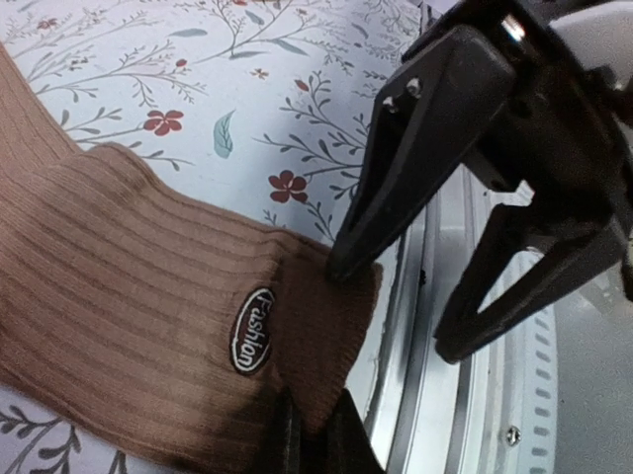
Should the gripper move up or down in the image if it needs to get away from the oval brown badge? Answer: down
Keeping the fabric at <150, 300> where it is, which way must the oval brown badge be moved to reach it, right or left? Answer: left
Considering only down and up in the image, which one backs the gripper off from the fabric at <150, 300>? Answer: down
